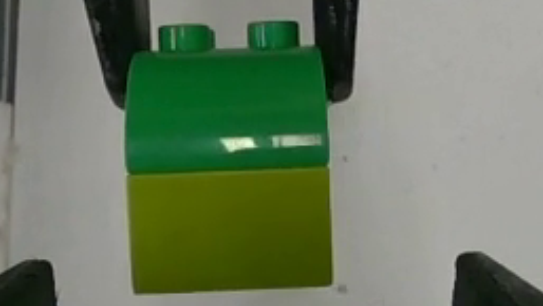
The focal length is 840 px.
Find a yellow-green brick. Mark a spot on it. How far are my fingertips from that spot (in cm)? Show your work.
Where the fingertips would meet: pixel (253, 276), depth ≈ 14.9 cm
Yellow-green brick: pixel (239, 226), depth ≈ 13.0 cm
Ahead = object depth - fingertip depth = 13.0 - 14.9 = -1.9 cm
Right of the fingertips ≈ -0.2 cm
Down from the fingertips ≈ -1.0 cm
Total distance = √(ahead² + right² + down²) = √((-1.9)² + (-0.2)² + (-1.0)²) = 2.2 cm
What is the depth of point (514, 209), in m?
0.411
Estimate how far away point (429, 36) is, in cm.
45.5
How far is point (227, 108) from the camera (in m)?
0.131
